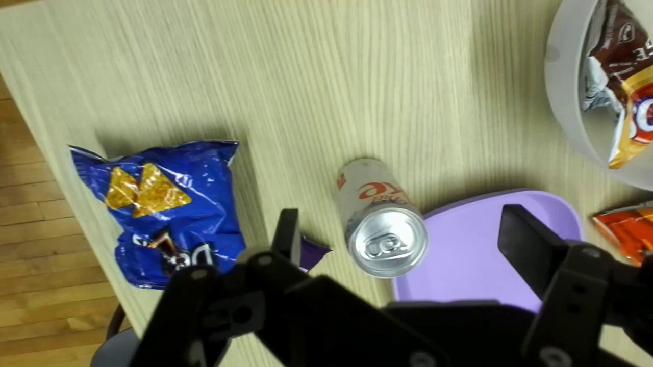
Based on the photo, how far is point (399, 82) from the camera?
1.028 feet

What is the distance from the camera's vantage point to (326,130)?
324 millimetres

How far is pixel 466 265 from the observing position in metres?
0.39

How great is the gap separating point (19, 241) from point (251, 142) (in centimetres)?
122.0

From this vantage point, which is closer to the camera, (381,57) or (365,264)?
(365,264)

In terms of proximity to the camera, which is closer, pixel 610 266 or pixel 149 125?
pixel 610 266

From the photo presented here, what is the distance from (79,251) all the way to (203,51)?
3.792 feet

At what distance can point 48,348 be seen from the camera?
4.300 ft

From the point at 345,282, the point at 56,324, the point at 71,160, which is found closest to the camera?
the point at 71,160

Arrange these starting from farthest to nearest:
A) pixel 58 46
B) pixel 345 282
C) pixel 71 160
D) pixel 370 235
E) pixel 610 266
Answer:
pixel 345 282, pixel 71 160, pixel 58 46, pixel 370 235, pixel 610 266

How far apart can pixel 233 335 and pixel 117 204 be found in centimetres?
22.0

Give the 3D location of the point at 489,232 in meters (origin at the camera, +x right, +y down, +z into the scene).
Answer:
(0.159, 0.049, 0.372)

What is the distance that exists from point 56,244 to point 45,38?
1.12 meters

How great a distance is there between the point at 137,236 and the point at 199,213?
56 millimetres

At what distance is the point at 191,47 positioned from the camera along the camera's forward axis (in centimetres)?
29.3

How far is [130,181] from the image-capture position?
0.930 feet

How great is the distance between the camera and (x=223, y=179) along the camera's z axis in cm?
29.7

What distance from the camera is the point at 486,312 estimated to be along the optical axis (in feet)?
0.31

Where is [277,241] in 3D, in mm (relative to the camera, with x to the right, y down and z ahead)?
(-18, 20, 130)

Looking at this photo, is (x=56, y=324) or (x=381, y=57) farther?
(x=56, y=324)

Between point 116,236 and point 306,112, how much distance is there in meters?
0.21

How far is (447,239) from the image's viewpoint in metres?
0.37

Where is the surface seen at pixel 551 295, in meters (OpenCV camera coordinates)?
(0.054, 0.027, 0.091)
